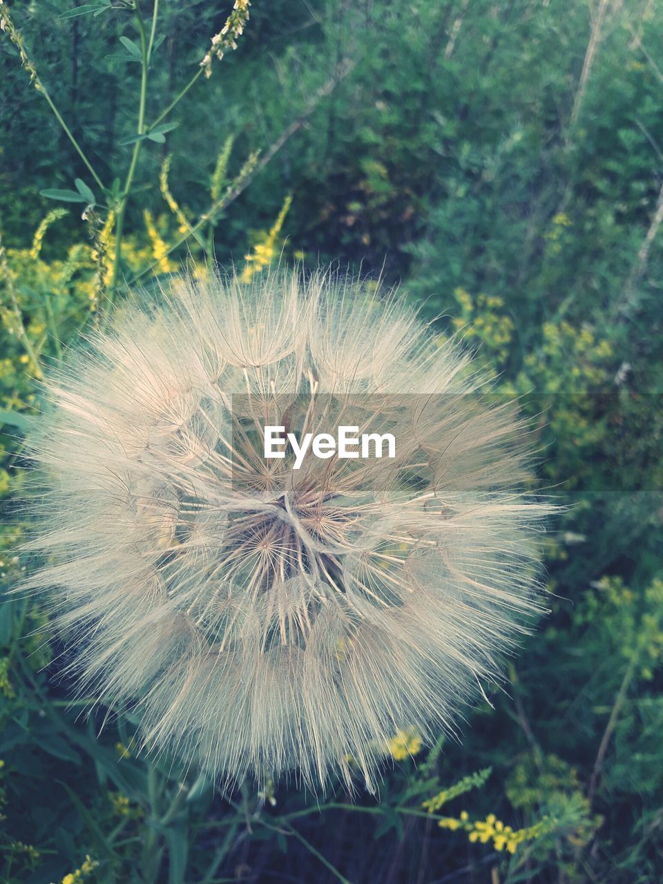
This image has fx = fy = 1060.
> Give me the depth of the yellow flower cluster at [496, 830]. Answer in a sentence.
Seen from the camera, the yellow flower cluster at [496, 830] lies at a depth of 28.9 centimeters.
